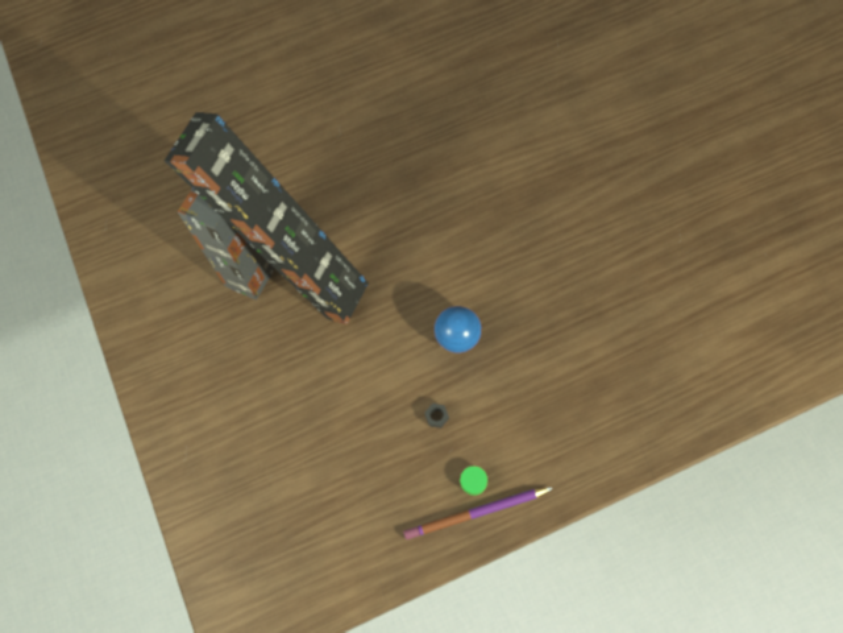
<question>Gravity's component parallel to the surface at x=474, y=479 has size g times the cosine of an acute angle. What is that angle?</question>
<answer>Around 90 deg.</answer>
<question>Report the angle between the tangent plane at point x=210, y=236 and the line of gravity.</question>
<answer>Around 0 deg.</answer>
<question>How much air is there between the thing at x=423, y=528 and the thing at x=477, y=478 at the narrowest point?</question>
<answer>Around 1.1 centimetres.</answer>
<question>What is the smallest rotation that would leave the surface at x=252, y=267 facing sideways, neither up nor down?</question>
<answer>Around 0 deg.</answer>
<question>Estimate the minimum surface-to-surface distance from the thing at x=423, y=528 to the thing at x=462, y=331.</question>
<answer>Around 13.5 centimetres.</answer>
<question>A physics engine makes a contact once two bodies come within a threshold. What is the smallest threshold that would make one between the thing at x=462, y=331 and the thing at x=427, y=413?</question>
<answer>Around 4.9 centimetres.</answer>
